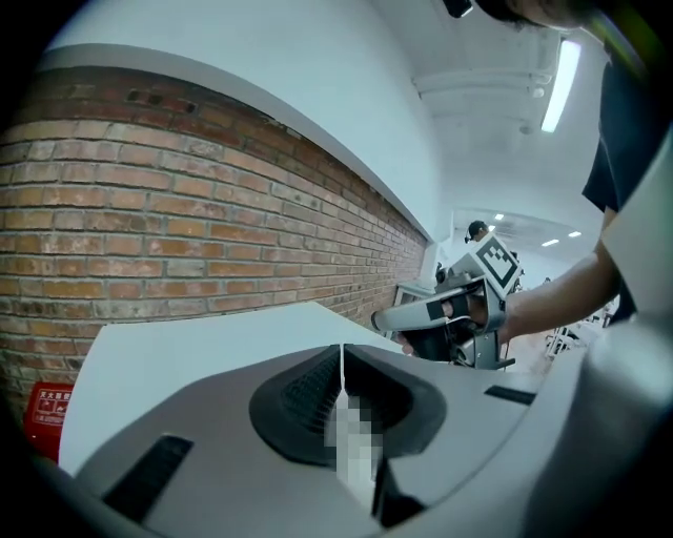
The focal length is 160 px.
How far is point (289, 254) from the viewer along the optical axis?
0.624 metres

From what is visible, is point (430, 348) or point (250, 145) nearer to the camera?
point (430, 348)

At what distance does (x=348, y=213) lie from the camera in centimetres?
84.7

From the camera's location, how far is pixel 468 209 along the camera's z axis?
2168 millimetres

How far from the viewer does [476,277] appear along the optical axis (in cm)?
14.0

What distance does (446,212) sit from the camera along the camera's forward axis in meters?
2.337

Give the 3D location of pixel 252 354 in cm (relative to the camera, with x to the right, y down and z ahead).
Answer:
(-22.3, 23.1, 35.7)

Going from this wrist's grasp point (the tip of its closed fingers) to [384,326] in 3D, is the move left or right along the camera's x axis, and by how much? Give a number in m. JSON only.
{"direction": "right", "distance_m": 0.039}

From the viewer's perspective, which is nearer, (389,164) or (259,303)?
(259,303)

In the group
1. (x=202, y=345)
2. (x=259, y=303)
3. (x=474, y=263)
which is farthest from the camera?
(x=259, y=303)

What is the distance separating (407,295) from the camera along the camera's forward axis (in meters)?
1.699

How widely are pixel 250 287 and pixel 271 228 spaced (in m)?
0.225

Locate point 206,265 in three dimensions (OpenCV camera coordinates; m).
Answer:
(-0.395, -0.005, 0.399)

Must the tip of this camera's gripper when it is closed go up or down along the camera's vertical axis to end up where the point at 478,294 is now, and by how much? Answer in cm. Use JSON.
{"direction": "up", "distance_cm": 2.3}

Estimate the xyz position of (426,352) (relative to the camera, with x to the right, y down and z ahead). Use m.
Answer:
(0.115, 0.112, 0.177)

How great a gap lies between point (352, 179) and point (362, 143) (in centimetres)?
22.1

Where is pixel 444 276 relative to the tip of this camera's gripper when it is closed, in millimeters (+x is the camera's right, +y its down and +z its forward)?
(141, -39, 90)

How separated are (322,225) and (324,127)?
403 millimetres

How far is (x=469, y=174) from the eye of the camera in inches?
80.52

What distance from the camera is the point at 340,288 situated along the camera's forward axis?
0.927 m

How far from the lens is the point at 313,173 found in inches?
24.48

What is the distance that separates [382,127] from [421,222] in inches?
41.86

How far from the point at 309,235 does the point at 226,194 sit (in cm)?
36.3

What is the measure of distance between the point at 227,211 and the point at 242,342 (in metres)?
0.390

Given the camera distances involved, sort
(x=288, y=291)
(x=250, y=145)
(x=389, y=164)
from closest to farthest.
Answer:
(x=250, y=145)
(x=288, y=291)
(x=389, y=164)

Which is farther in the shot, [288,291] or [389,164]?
[389,164]

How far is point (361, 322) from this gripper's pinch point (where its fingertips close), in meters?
1.199
